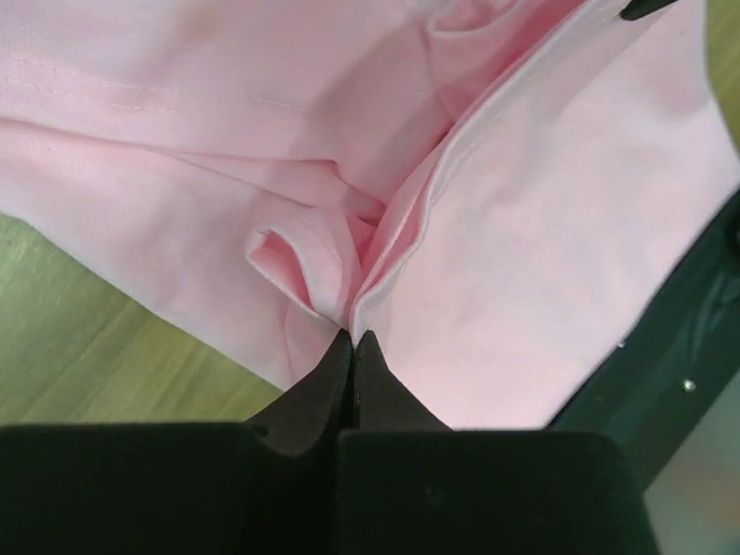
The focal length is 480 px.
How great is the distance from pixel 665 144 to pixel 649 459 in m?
0.226

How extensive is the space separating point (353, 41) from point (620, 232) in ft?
0.554

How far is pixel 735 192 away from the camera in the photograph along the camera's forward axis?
28.9 centimetres

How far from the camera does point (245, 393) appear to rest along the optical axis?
0.673 ft

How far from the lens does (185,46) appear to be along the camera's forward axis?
154 mm

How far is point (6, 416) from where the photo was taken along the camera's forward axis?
17.2cm

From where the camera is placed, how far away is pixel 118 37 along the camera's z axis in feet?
0.481

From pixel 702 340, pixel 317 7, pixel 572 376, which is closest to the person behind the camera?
pixel 317 7

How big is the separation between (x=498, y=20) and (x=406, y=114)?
1.81 inches

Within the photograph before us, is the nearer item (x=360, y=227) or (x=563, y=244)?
(x=360, y=227)

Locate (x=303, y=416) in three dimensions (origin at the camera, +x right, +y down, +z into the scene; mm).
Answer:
(-11, 23, 81)

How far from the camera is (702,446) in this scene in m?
0.360

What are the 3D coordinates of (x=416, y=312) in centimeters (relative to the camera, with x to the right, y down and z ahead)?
(2.0, 1.5, 21.2)

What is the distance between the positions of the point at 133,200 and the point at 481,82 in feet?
0.433

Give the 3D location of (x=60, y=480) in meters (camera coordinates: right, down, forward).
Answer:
(-0.020, 0.013, 0.031)

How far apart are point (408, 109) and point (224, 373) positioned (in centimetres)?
13.0

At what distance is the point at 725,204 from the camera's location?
28.8 centimetres

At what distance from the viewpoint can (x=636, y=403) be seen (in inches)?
12.34

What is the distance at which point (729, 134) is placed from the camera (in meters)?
0.272

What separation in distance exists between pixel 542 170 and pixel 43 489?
0.720 feet

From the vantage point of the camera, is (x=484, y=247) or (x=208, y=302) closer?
(x=208, y=302)

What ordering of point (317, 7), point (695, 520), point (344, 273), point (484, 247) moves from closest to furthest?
point (344, 273)
point (317, 7)
point (484, 247)
point (695, 520)

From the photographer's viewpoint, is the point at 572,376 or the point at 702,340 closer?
the point at 572,376
